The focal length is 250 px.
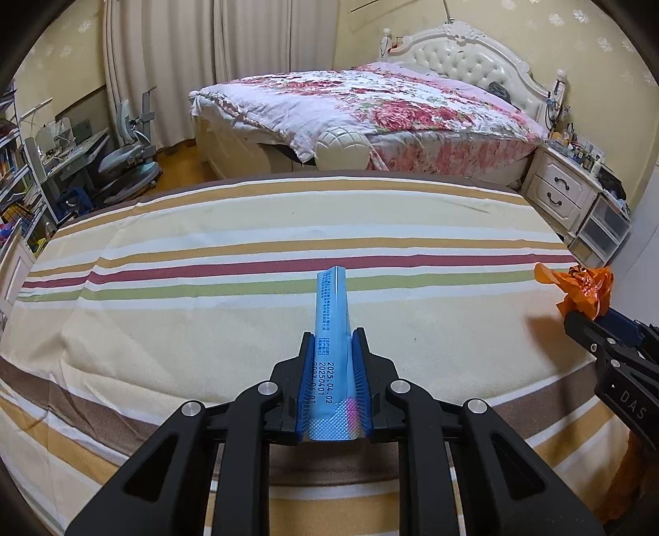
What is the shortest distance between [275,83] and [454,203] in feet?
3.379

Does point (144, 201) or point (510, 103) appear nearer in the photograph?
point (144, 201)

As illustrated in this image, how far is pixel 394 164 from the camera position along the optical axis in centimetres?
50.2

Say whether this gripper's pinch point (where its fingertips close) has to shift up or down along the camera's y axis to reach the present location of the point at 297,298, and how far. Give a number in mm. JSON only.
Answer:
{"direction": "up", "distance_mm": 21}

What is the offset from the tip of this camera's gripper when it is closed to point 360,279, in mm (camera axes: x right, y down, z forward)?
(20, -33, 45)

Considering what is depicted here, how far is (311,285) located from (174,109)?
2.661m

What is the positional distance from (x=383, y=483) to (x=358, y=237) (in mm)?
174

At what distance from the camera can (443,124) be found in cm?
54.7

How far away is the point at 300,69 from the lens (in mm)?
2085

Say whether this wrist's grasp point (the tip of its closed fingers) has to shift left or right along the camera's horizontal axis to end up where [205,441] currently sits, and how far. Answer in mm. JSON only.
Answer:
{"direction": "left", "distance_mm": 38}

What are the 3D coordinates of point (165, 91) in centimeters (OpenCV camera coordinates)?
(-154.4, -171.6, 146.3)

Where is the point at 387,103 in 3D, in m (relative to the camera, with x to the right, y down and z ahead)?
(0.145, -0.457, 0.541)

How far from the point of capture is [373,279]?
0.576 feet

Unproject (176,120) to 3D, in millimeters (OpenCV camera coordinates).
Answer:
(-1529, -1529, 1759)

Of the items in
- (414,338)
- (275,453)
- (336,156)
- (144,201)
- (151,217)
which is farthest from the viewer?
(336,156)

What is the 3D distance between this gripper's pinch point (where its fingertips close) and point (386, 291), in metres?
0.059

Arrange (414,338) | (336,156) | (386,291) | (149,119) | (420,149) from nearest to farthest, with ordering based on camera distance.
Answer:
(414,338), (386,291), (336,156), (420,149), (149,119)

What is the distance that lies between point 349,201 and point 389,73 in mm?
2136

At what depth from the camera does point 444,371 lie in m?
0.131

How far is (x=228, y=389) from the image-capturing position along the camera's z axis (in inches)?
4.81

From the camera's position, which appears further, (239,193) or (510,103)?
(510,103)

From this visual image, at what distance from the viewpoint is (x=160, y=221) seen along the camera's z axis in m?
0.220

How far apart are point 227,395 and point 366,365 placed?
82 millimetres

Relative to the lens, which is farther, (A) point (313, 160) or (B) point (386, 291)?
(A) point (313, 160)

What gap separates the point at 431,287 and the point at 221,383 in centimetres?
15.1

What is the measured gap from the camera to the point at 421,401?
0.225ft

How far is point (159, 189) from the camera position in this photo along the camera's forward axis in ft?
4.953
